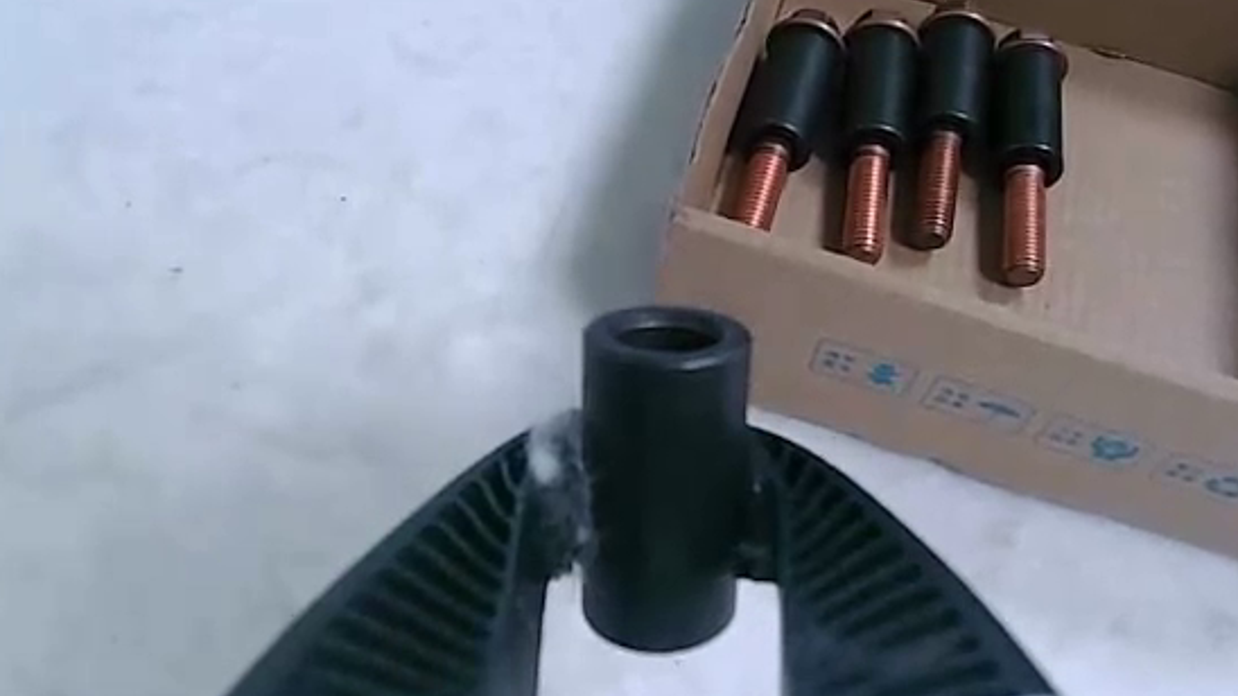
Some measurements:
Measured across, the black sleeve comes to 0.020 meters.
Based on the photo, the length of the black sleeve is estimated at 0.042 meters.
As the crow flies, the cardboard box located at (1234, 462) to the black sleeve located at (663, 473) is 0.111 meters.
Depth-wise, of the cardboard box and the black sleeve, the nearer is the black sleeve.
